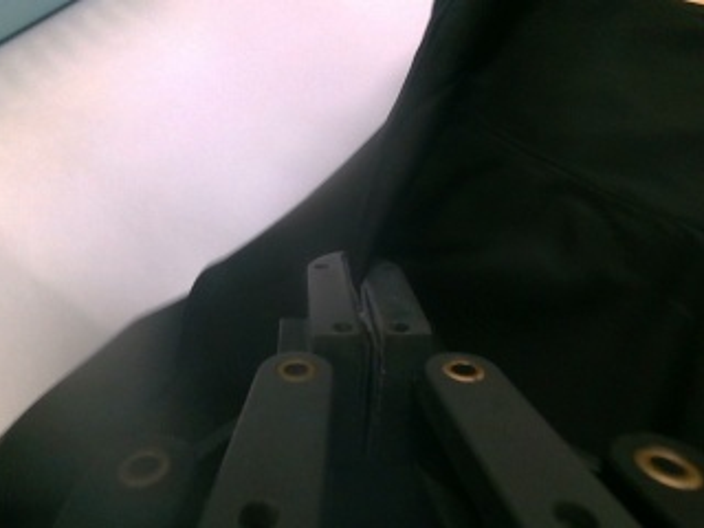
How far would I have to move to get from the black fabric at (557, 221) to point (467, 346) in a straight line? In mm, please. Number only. 59
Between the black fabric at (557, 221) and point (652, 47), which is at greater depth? point (652, 47)
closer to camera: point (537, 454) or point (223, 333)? point (537, 454)
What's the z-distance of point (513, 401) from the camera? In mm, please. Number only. 67
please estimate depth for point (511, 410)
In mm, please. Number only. 65
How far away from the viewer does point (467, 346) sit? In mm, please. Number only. 160
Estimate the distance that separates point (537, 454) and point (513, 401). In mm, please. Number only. 10
